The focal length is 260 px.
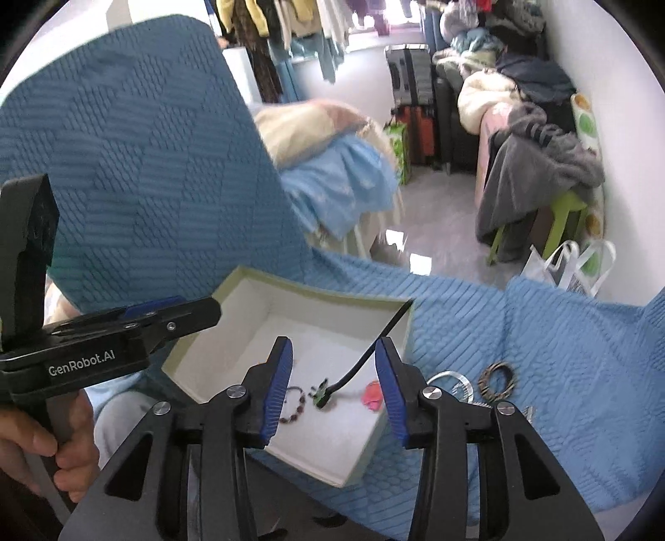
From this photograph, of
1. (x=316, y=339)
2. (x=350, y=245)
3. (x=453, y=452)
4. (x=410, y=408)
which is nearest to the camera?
(x=453, y=452)

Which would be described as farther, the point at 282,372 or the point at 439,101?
the point at 439,101

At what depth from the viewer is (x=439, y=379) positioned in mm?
272

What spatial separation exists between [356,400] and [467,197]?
1.320 meters

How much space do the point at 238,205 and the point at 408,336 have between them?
0.278 meters

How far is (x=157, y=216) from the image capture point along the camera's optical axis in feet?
0.783

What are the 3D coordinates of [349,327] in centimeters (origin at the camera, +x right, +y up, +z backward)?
(2.4, -6.3, -31.6)

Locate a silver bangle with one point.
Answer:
(451, 381)

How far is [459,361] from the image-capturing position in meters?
0.281

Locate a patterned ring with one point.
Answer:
[499,381]

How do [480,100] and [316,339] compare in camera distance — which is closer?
[316,339]

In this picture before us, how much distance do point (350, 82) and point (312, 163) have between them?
6.143 ft

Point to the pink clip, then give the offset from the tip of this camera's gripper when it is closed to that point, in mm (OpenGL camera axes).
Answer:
(371, 395), offset (47, -102, -143)

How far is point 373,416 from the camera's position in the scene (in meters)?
0.261

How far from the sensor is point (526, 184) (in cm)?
51.5

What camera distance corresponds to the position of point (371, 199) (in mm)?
674

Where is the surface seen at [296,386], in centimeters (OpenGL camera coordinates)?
(-4.3, -14.3, -31.0)

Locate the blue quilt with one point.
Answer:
(561,358)

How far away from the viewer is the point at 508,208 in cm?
63.8

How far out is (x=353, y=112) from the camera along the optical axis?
22.49 inches

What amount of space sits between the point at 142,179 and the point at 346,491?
41.2cm
